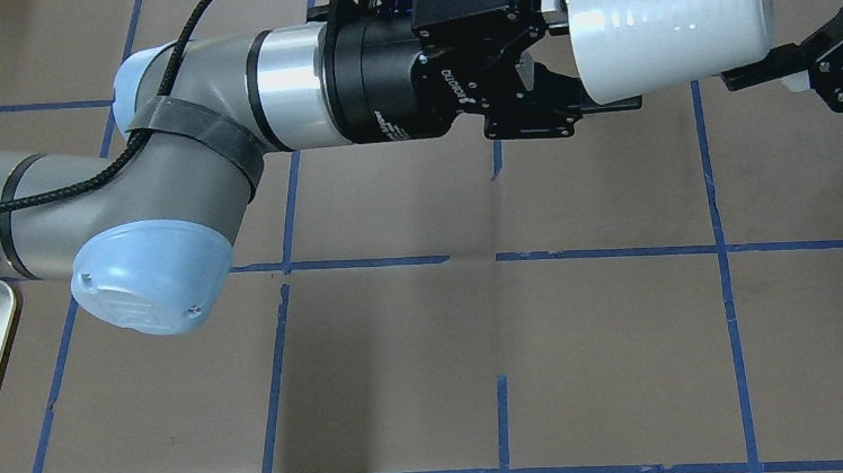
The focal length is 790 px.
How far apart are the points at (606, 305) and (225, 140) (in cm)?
49.7
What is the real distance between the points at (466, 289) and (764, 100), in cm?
43.2
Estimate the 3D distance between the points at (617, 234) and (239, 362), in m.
0.44
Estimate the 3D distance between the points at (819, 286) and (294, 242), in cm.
58.5
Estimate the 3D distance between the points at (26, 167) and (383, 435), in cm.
45.4
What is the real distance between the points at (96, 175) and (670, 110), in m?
0.69
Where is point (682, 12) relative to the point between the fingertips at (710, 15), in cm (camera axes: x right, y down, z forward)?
-1.9, 0.6, -2.0
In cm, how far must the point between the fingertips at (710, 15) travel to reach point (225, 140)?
27.8
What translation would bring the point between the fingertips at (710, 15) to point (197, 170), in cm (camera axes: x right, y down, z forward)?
-27.0, 6.5, 7.1
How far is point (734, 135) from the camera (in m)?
0.94
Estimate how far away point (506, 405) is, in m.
0.81
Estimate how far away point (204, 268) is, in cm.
43.7
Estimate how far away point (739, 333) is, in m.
0.83
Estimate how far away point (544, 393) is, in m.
0.82
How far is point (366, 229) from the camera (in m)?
0.91
